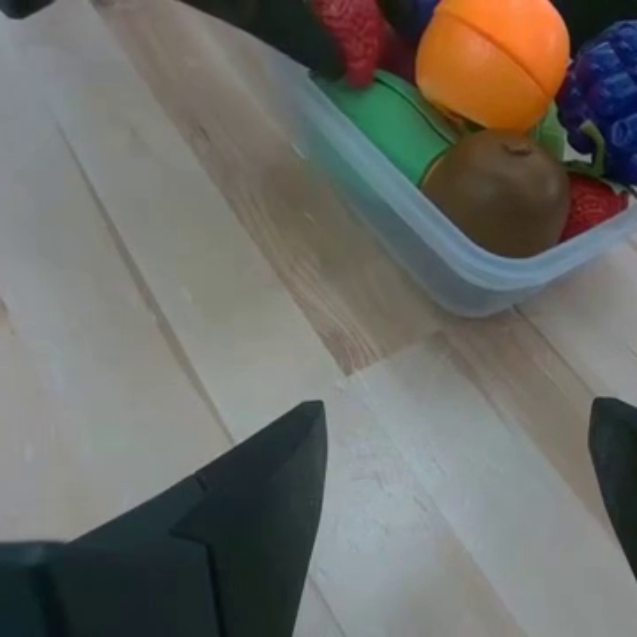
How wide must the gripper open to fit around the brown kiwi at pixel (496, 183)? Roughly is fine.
46 millimeters
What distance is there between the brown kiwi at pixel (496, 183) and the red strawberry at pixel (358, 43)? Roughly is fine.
79 millimeters
